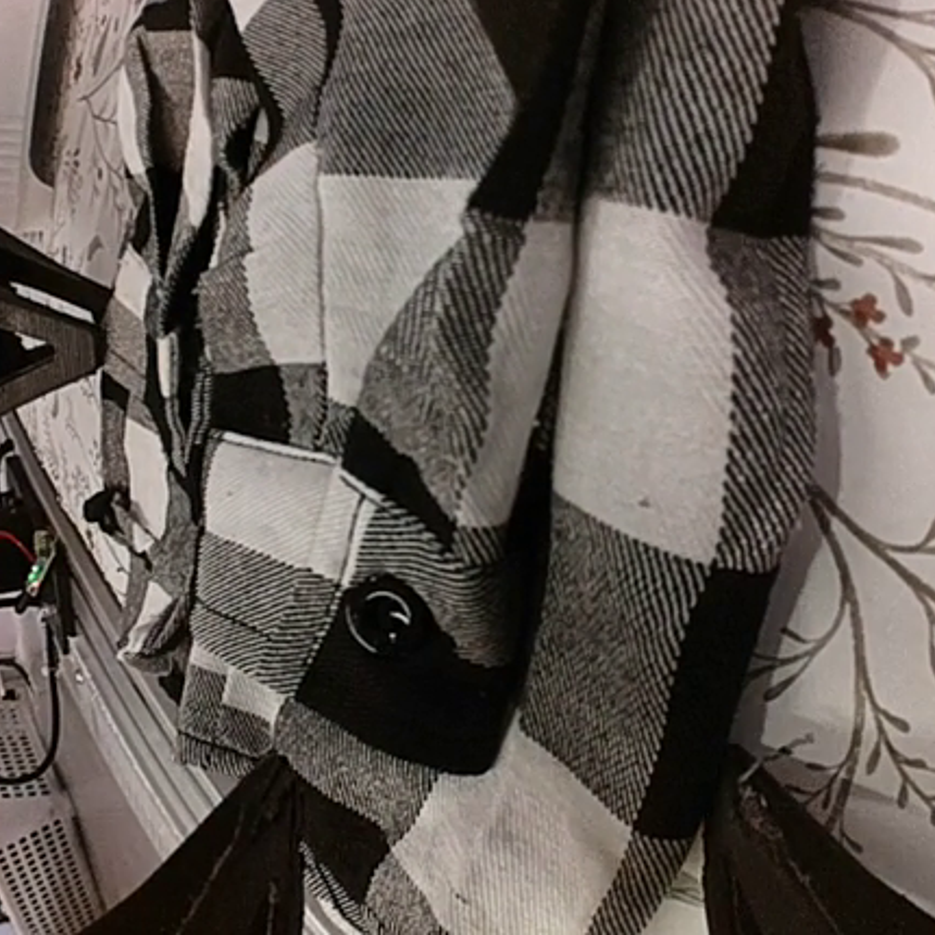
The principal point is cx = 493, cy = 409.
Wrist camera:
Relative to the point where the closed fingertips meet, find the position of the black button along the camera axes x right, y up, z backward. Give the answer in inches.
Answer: [-0.7, 0.9, -0.4]
